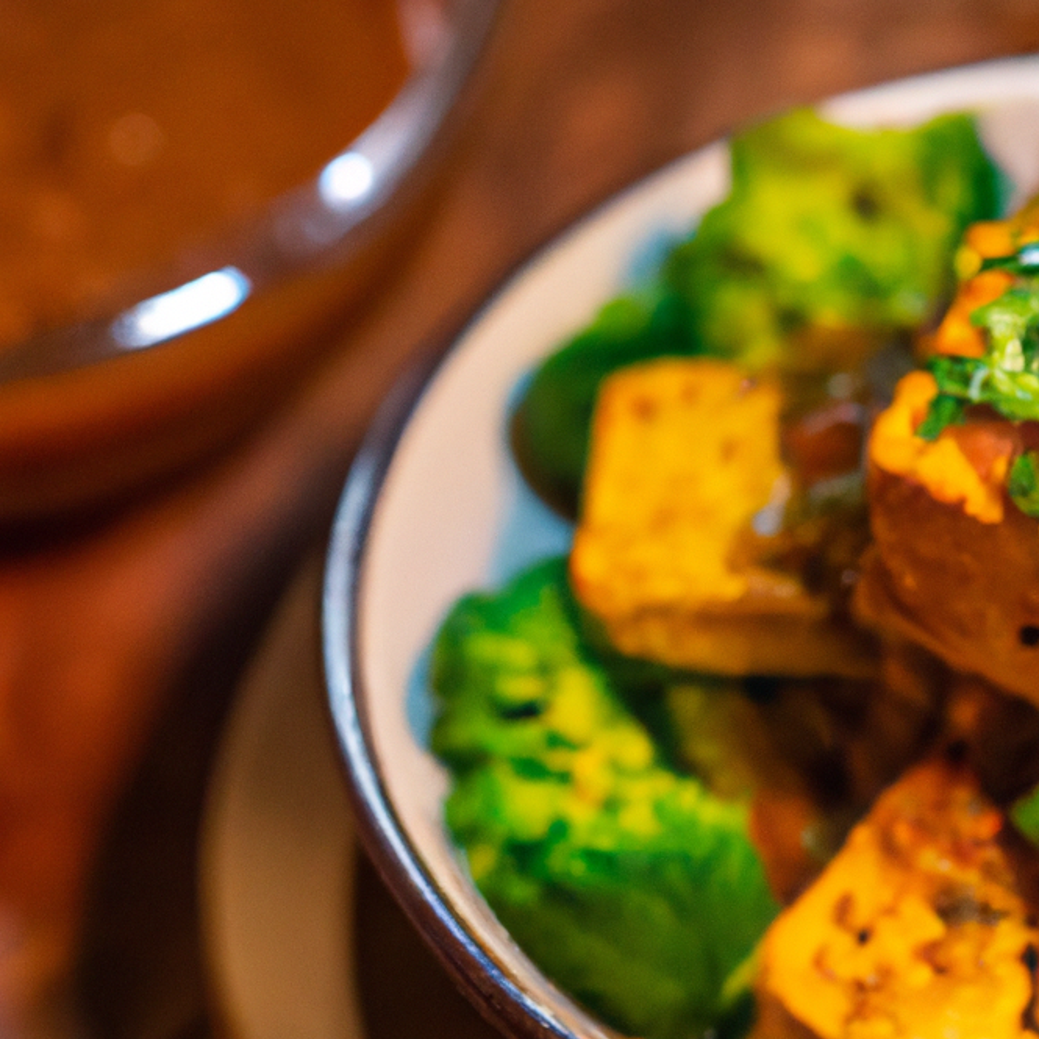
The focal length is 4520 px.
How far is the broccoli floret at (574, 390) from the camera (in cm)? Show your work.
Opposite edges: (671, 287), (528, 483)
Physical size ≈ 2.4 cm
Size in the image = √((671 − 528)² + (483 − 287)²) = 243 px
Depth = focal length × physical size ÷ size in the image = 4520 × 2.4 ÷ 243 = 44.6 cm
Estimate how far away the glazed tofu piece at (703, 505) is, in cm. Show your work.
Opposite edges: (713, 359), (713, 674)
Physical size ≈ 3.0 cm
Size in the image = 674 − 359 = 315 px
Depth = focal length × physical size ÷ size in the image = 4520 × 3.0 ÷ 315 = 43.0 cm
